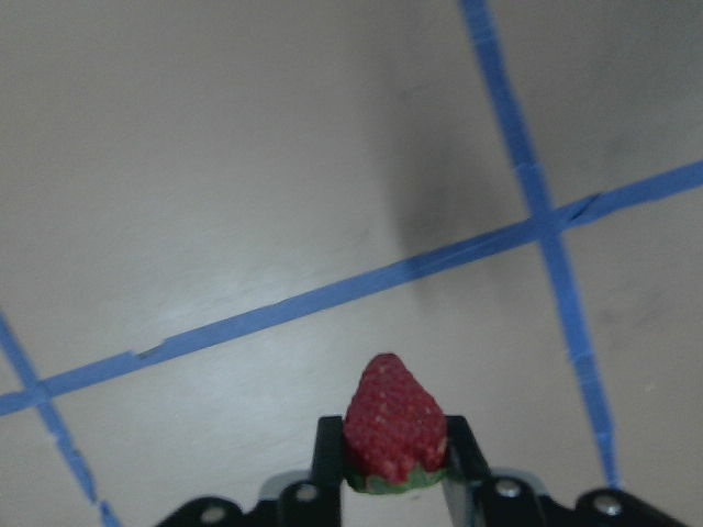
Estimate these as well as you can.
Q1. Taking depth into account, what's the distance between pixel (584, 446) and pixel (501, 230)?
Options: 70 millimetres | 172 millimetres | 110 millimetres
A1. 110 millimetres

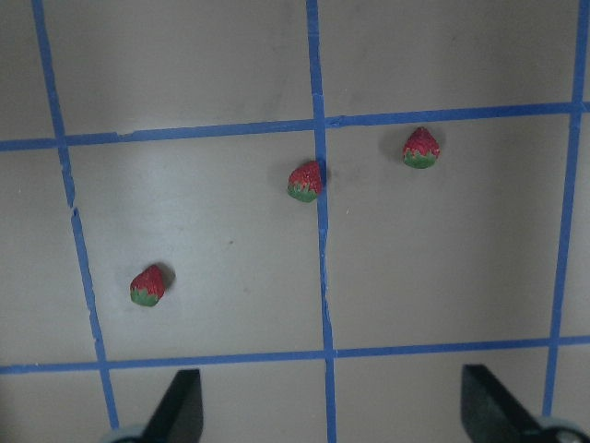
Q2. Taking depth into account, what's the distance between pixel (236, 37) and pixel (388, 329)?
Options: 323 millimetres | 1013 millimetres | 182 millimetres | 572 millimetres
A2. 323 millimetres

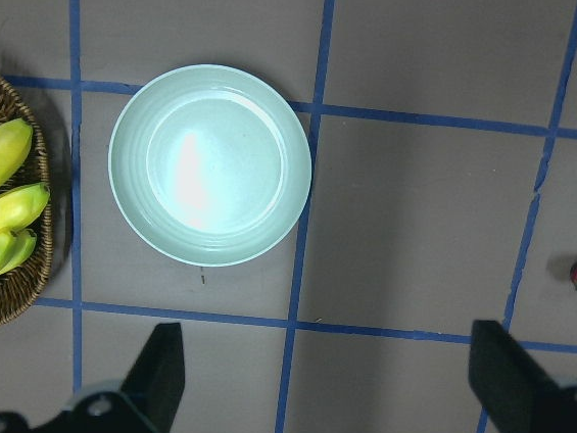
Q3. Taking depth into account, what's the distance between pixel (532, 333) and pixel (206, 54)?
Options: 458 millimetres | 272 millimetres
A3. 458 millimetres

